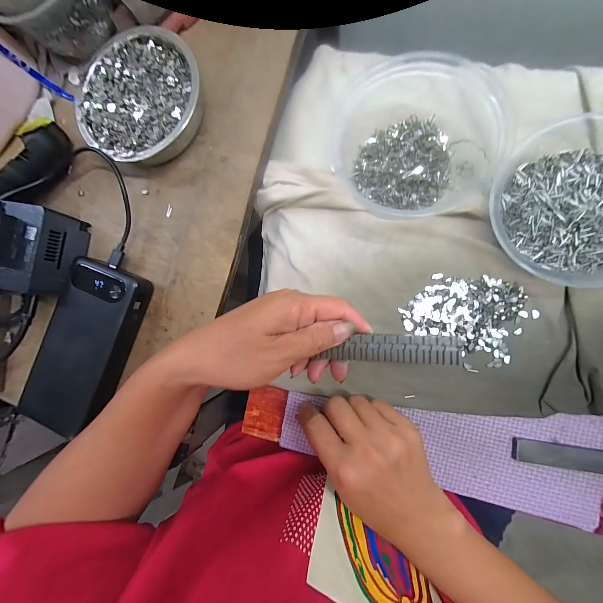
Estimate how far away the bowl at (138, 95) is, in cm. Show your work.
Edges: (140, 26), (140, 166)
Physical size ≈ 13.1 cm
Size in the image = 166 − 26 = 140 px
Focal length ≈ 270 px
Distance = focal length × physical size ÷ size in the image = 270 × 13.1 ÷ 140 = 25.3 cm
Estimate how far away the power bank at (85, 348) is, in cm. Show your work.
Edges: (117, 269), (54, 432)
Physical size ≈ 16.0 cm
Size in the image = √((117 − 54)² + (432 − 269)²) = 175 px
Distance = focal length × physical size ÷ size in the image = 270 × 16.0 ÷ 175 = 24.7 cm
